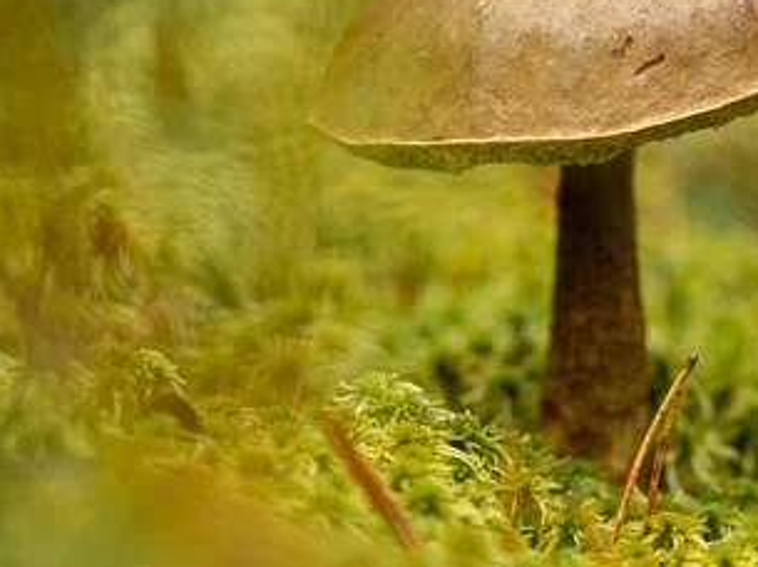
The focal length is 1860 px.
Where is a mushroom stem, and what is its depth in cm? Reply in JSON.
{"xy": [597, 322], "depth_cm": 26.8}
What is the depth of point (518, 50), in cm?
22.2
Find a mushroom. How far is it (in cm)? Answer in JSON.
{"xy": [590, 93], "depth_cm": 21.9}
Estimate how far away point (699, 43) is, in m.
0.22
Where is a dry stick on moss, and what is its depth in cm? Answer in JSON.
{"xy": [644, 446], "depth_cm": 23.1}
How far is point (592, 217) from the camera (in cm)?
26.5
